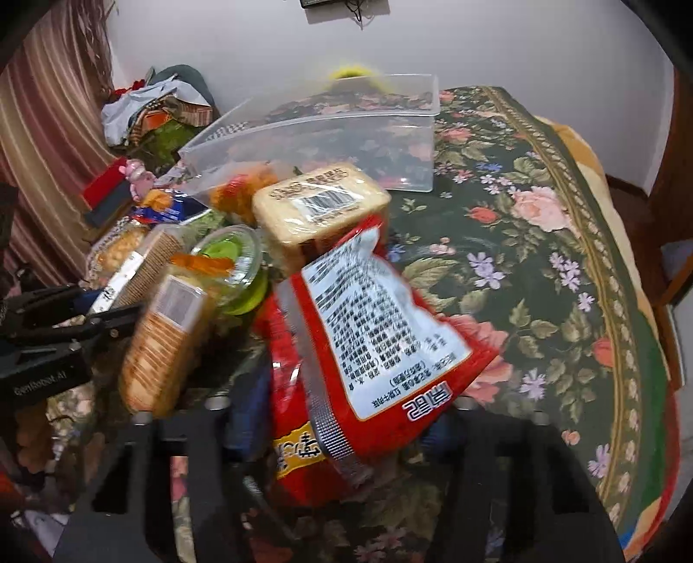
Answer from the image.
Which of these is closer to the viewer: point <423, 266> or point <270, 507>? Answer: point <270, 507>
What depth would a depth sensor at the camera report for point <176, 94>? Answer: 100.7cm
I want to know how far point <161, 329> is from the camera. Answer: 10.9cm
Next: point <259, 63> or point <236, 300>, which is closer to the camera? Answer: point <236, 300>
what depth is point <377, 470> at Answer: 8.8cm
